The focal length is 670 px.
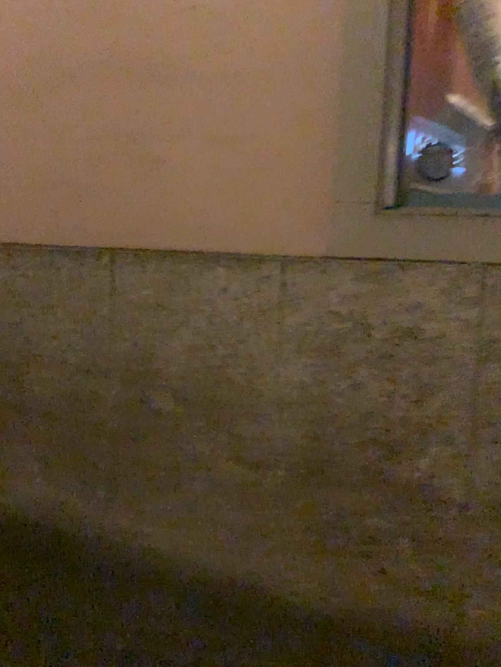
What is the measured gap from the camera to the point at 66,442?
2.46m

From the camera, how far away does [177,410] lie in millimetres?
2347

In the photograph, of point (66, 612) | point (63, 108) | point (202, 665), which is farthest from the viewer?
point (63, 108)

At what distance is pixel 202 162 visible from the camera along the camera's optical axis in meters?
2.26

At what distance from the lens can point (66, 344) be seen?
2424 mm

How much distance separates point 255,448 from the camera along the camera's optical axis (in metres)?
2.29

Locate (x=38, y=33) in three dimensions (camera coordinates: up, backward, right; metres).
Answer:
(1.08, -2.35, -0.76)

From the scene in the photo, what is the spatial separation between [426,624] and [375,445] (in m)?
0.59

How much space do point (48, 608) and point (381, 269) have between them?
1558 millimetres

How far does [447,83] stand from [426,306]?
770mm

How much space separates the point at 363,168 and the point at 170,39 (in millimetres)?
788

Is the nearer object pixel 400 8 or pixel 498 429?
pixel 498 429

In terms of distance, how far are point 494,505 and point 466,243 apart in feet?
2.67

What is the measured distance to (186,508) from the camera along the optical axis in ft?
7.77

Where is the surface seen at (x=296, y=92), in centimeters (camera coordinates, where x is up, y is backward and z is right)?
(78, -216, 15)

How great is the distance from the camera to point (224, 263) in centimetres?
226

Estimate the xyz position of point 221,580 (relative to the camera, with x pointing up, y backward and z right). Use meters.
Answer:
(-0.86, -2.36, -0.10)

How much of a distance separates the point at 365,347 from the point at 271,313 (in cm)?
33

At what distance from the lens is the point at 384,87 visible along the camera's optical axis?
2148 millimetres

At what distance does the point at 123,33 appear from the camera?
227 cm

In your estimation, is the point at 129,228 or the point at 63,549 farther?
the point at 63,549

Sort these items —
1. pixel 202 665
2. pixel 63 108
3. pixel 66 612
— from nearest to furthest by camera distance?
pixel 202 665 < pixel 66 612 < pixel 63 108

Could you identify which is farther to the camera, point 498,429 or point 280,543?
point 280,543
